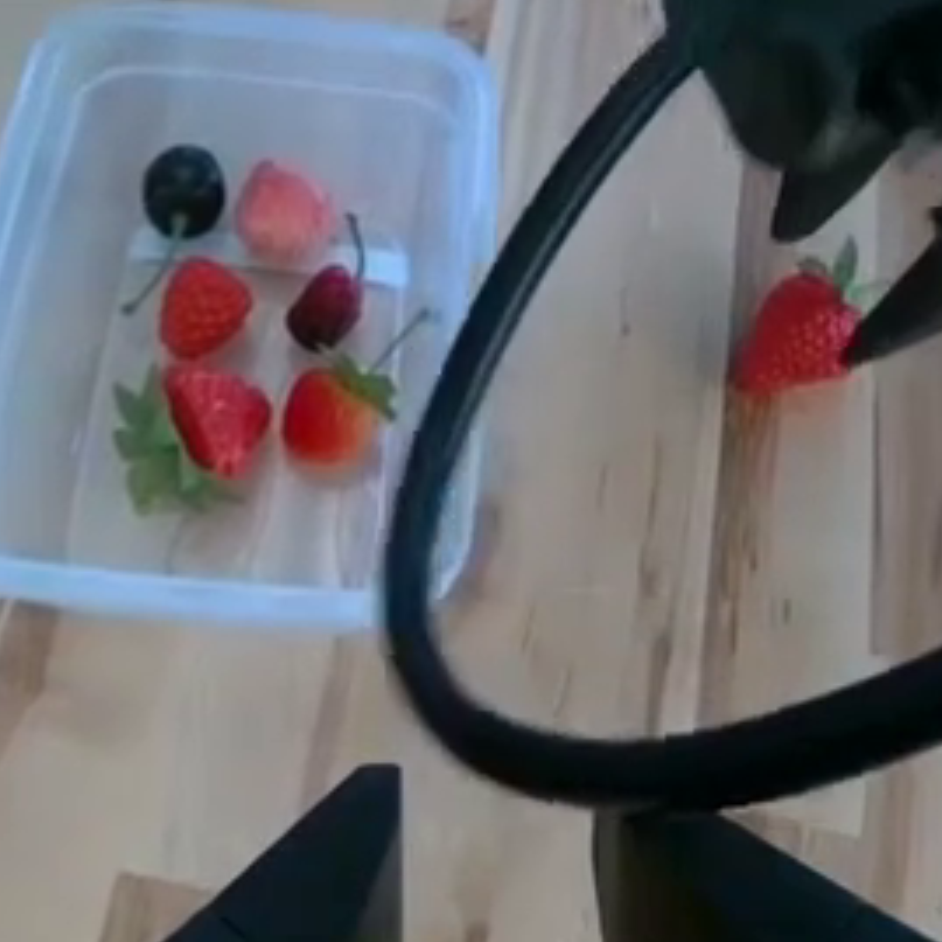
Prompt: If you ran np.flipud on the photo, which side would the dark round berry appear on, left or right? Answer in JSON.
Response: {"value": "left"}

Prompt: If the robot kept only the right half of the image, would the dark round berry still be visible? Answer in JSON.
Response: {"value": "no"}

